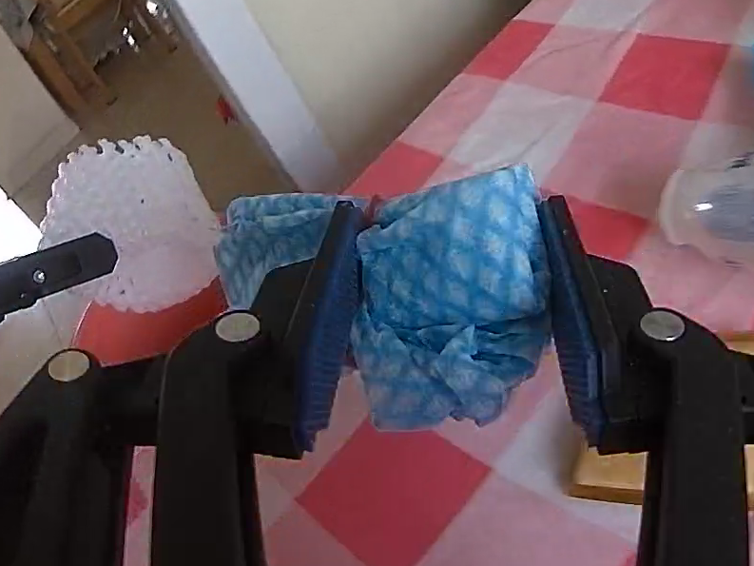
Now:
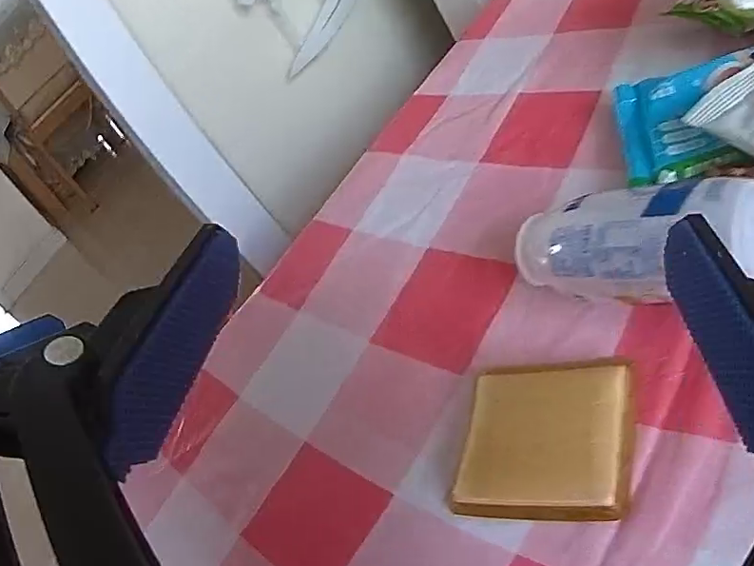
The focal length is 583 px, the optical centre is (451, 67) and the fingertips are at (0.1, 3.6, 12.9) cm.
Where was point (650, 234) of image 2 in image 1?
out of view
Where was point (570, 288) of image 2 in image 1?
[724, 252]
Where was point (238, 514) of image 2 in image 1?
[294, 474]
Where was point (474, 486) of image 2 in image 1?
[598, 467]
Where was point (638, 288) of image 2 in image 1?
out of view
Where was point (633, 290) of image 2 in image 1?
out of view
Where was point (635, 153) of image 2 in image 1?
out of view
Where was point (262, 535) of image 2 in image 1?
[324, 501]
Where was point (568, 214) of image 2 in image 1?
[735, 171]
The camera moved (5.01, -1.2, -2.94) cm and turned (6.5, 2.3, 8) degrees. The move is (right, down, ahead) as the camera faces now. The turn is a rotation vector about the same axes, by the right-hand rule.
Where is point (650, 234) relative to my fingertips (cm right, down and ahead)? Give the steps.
Match in image 1: out of view, so can't triangulate
Estimated depth ≈ 16.9 cm
Right of the camera ≈ 6.2 cm
Down from the camera ≈ 5.2 cm
Offset = (right, down, depth) − fingertips = (6.2, 5.2, 16.9) − (0.1, 3.6, 12.9) = (6.1, 1.6, 4.0) cm
Is that point where the fingertips would close? no
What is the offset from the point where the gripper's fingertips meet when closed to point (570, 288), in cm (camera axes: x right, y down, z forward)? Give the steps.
Match in image 1: (724, 252)
Lens distortion: too large to triangulate
Estimated depth ≈ 19.7 cm
Right of the camera ≈ 4.3 cm
Down from the camera ≈ 8.0 cm
Offset = (right, down, depth) − fingertips = (4.3, 8.0, 19.7) − (0.1, 3.6, 12.9) = (4.2, 4.4, 6.8) cm
Is that point where the fingertips would close? no
